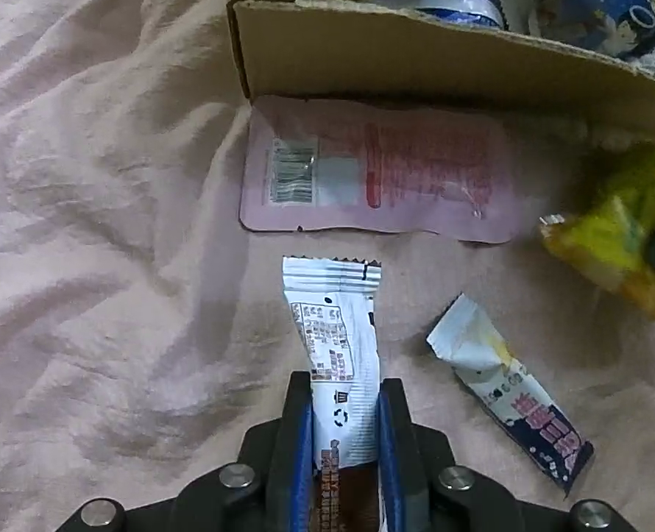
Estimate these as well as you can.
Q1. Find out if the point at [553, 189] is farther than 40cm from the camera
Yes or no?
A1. No

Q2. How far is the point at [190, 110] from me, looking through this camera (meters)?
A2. About 0.168m.

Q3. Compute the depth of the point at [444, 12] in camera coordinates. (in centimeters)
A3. I'd say 15.5cm.

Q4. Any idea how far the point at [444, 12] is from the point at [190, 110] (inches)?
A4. approx 4.2in

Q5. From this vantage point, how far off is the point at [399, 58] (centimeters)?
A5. Estimated at 13.0cm.

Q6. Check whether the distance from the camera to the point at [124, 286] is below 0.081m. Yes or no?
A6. No

